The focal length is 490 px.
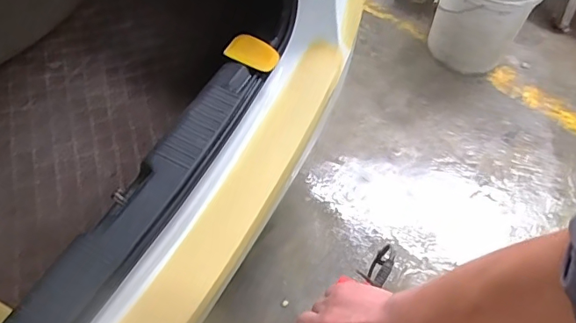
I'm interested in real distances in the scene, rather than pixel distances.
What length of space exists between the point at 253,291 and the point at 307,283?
0.161 meters

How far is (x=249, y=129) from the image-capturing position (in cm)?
87.1

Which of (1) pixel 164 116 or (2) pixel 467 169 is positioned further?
(2) pixel 467 169

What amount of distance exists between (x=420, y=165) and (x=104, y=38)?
1.008m

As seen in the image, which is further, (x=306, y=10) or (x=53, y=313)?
(x=306, y=10)

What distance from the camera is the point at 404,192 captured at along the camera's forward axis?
1.522 meters

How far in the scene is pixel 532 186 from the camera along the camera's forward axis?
1573 mm

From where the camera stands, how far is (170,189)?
29.66 inches

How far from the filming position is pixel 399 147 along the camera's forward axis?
164.2 centimetres

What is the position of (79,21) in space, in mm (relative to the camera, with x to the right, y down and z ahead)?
(-486, -326, 1151)

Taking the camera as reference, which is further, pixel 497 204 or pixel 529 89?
pixel 529 89

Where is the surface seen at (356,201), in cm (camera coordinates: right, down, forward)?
(20.9, 12.1, 149.7)

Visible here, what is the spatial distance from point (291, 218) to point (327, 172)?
0.196 metres

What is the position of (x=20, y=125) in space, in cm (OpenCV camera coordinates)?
(-51.4, -7.0, 94.9)

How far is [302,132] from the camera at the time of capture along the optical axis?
952 millimetres

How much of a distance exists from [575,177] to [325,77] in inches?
41.52

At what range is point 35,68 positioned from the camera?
1035 mm

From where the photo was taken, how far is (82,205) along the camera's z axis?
0.862 metres

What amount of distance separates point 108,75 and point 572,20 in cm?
177.1

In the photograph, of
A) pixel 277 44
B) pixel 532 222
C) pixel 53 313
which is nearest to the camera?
pixel 53 313

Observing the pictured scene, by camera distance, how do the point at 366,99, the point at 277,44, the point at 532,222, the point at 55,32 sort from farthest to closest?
1. the point at 366,99
2. the point at 532,222
3. the point at 55,32
4. the point at 277,44

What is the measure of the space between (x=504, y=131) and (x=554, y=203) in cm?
28.9

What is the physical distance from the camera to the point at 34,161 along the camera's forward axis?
910 mm
